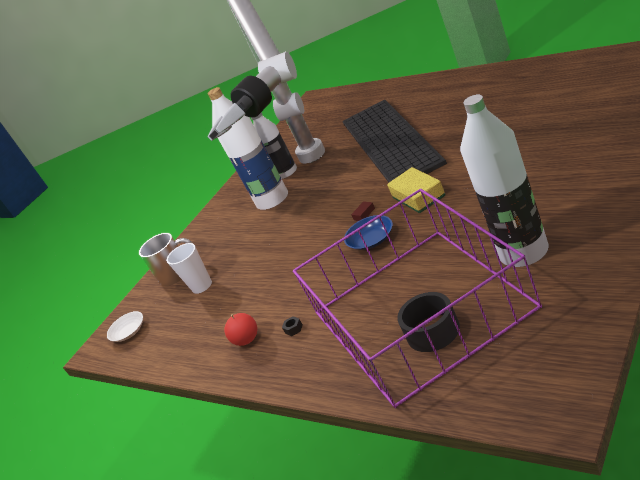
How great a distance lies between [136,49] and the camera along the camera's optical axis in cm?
465.9

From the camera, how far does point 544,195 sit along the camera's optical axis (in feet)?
4.656

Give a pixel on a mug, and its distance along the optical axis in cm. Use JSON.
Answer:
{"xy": [161, 258], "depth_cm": 168.5}

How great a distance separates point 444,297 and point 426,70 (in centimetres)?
264.3

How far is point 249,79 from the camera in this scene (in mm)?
1447

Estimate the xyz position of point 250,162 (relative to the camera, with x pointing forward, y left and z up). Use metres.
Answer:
(1.751, 0.163, 0.182)

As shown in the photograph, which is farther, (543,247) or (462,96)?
(462,96)

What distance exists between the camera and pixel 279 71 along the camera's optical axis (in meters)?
1.488

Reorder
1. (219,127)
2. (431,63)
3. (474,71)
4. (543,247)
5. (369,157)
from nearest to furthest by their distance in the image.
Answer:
(543,247) → (219,127) → (369,157) → (474,71) → (431,63)

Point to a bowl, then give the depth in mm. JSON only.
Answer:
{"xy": [125, 327], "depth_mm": 1653}

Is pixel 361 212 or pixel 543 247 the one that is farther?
pixel 361 212

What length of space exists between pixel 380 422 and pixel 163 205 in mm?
2738

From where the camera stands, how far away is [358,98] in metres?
2.119

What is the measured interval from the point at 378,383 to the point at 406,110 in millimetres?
952

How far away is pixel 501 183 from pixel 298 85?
3164 mm

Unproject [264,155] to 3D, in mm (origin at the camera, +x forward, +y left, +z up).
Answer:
(1769, 132, 200)

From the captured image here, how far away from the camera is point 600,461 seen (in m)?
0.959

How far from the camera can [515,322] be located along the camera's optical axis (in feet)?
3.884

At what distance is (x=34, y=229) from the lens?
13.604 feet
